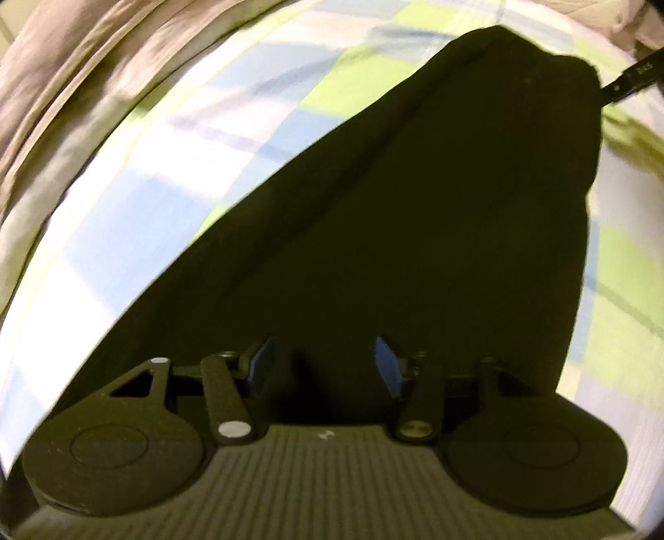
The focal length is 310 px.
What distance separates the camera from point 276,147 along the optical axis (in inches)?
9.29

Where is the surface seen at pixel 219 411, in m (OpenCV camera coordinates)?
(-0.027, 0.034, 0.068)

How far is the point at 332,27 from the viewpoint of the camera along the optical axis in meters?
0.33

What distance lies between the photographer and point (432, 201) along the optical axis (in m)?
0.20

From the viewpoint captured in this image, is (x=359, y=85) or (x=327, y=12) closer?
(x=359, y=85)

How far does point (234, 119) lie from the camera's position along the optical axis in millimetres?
262

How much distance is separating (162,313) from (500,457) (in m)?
0.21

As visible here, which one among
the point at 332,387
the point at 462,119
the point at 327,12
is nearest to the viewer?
the point at 332,387

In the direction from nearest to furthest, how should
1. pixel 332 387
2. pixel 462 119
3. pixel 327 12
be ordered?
pixel 332 387
pixel 462 119
pixel 327 12

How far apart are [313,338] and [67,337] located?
229 millimetres

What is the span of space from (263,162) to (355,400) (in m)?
0.18

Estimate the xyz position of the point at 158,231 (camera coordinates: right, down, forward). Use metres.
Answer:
(-0.139, -0.036, 0.222)

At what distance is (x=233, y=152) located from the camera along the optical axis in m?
0.24

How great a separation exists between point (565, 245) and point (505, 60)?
249 mm

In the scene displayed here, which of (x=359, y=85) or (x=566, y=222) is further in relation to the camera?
(x=359, y=85)

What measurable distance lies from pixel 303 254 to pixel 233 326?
63 mm

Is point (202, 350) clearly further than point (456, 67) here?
No

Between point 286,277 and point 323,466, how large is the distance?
0.482 feet

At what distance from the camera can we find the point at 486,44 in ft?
0.87

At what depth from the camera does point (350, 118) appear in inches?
9.28

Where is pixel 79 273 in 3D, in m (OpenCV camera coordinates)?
(-0.237, -0.002, 0.222)

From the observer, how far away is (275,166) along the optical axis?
0.22 metres

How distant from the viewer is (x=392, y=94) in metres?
0.24
